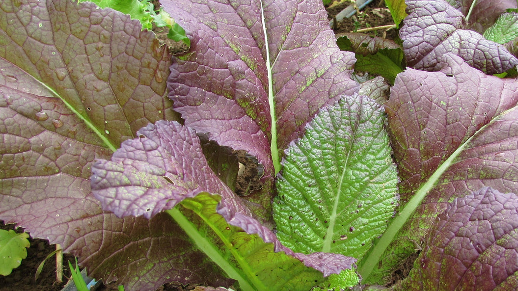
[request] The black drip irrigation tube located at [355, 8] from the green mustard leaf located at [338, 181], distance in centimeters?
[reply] 40.9
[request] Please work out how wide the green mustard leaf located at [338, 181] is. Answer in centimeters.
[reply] 8.8
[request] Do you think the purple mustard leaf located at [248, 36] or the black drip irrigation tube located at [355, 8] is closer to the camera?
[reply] purple mustard leaf
